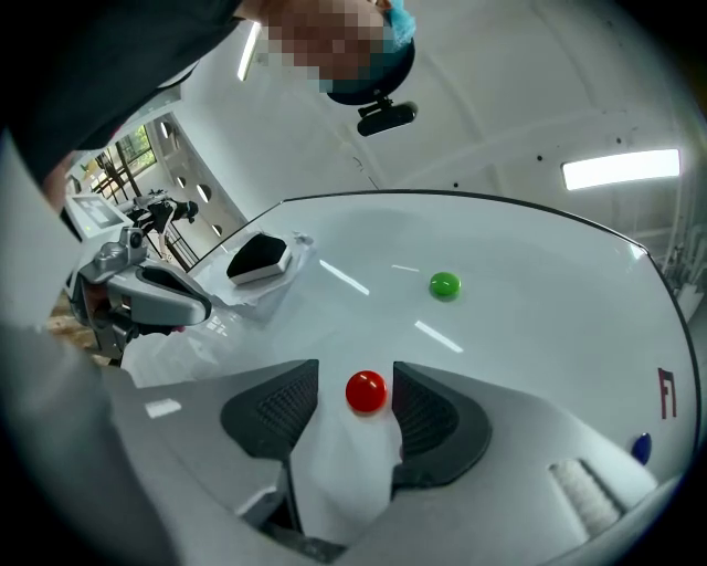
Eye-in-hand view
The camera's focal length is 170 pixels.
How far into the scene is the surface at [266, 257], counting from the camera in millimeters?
239
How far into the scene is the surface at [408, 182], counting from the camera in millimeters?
2105
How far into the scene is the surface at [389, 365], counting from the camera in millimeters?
121
